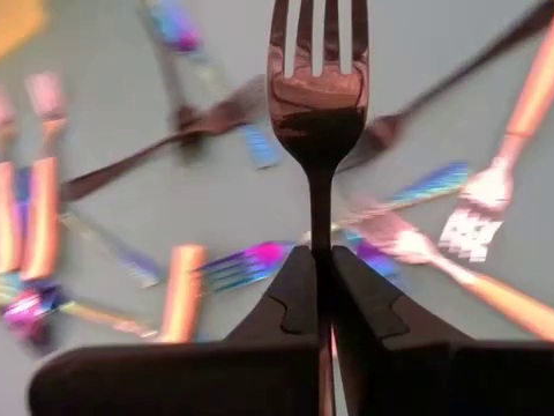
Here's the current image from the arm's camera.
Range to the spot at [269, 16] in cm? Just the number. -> 32.7
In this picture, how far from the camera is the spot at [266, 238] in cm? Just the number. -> 28.0
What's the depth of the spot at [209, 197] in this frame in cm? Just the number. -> 30.1
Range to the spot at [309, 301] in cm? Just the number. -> 7.2
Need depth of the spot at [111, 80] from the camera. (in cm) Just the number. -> 35.9
